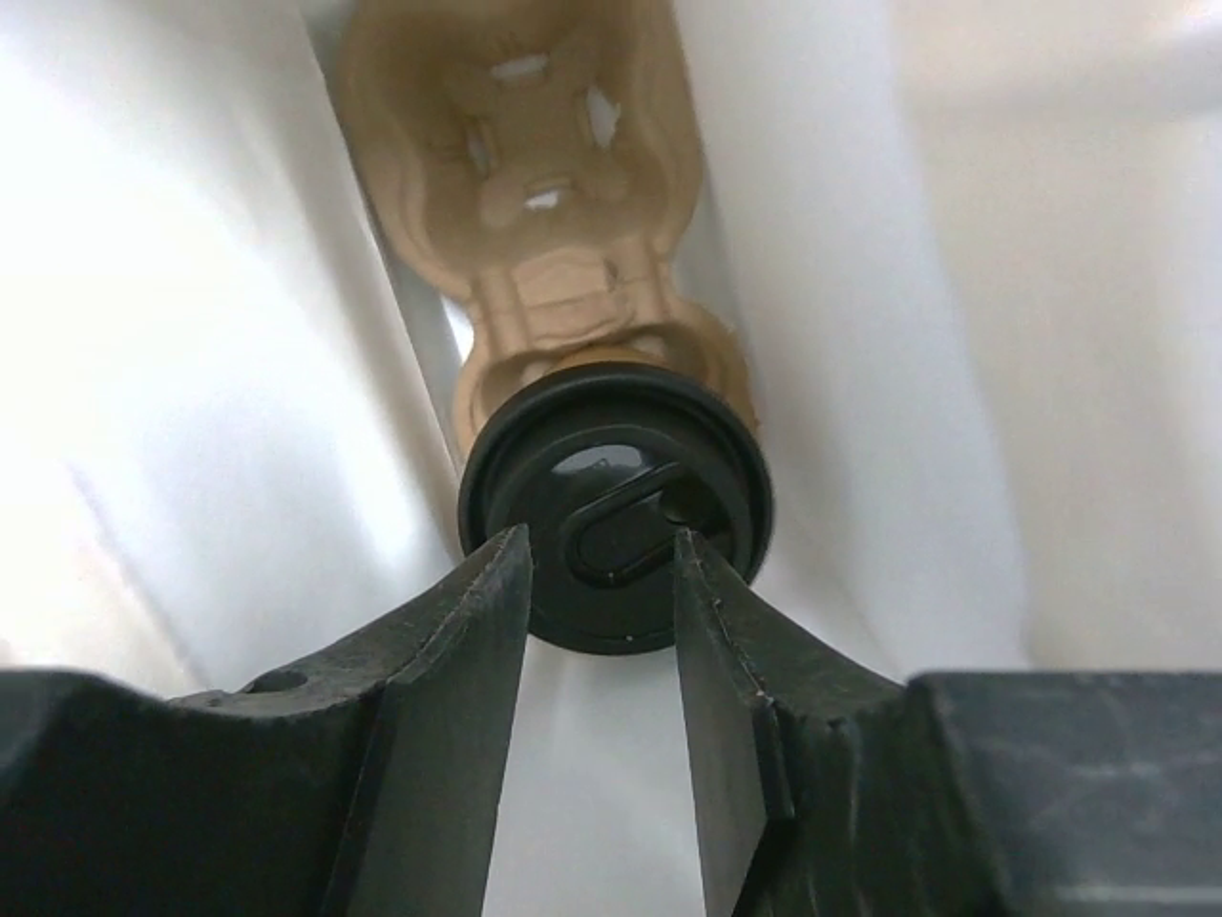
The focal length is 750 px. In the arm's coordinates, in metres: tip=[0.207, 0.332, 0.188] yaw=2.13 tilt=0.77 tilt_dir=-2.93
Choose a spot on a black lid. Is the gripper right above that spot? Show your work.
Black lid: pixel (613, 457)
Where the gripper would land: (535, 483)
Error right in the image ≈ 0.021 m
Error up in the image ≈ 0.008 m
Image right, in the arm's axes = (cos(yaw), sin(yaw)) = (cos(2.13), sin(2.13)) = (-0.531, 0.848)
Image up, in the arm's axes = (-sin(yaw), cos(yaw)) = (-0.848, -0.531)
Move = error right × image right + error up × image up = 0.021 × (-0.531, 0.848) + 0.008 × (-0.848, -0.531) = (-0.018, 0.014) m
Goal = tip + move = (0.207, 0.332) + (-0.018, 0.014) = (0.189, 0.346) m
Length of the move = √((-0.018)² + 0.014²) = 0.023 m
Lined up (within 0.02 m)? 0.023 ≥ 0.02, so no
